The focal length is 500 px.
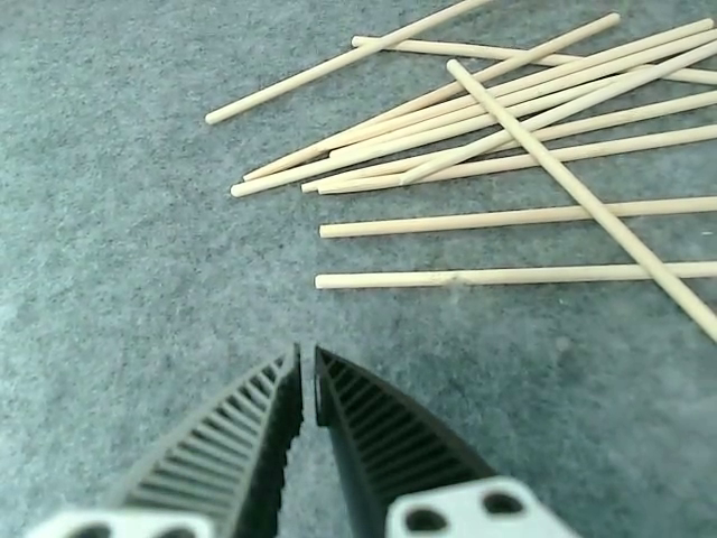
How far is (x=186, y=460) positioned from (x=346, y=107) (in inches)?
7.87

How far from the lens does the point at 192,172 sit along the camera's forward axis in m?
0.244

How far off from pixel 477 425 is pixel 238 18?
26.6 centimetres

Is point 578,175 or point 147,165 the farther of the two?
point 147,165

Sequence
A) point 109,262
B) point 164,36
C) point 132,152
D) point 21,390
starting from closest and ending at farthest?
point 21,390, point 109,262, point 132,152, point 164,36

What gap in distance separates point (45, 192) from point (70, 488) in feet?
0.487

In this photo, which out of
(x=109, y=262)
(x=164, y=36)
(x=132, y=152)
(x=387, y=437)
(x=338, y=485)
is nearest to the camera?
(x=387, y=437)

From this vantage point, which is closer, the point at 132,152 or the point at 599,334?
the point at 599,334

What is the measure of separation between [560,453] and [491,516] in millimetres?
98

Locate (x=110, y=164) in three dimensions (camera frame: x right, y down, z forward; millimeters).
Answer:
(-124, -53, 255)

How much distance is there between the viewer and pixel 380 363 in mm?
182

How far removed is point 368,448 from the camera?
9.3cm

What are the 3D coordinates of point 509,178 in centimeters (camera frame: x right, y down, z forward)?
(6.5, -3.9, 21.4)

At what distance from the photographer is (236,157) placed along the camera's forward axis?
0.802 ft

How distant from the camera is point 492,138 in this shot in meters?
0.217

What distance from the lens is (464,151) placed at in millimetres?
216

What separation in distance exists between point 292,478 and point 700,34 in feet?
0.847

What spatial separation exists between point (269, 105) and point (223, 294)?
0.108 m

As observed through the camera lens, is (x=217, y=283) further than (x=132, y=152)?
No

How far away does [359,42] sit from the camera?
270 millimetres

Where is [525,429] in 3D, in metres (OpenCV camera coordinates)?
(0.055, 0.051, 0.164)

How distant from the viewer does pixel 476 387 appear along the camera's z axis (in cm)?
17.2

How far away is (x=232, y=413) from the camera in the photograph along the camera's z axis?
3.93 inches
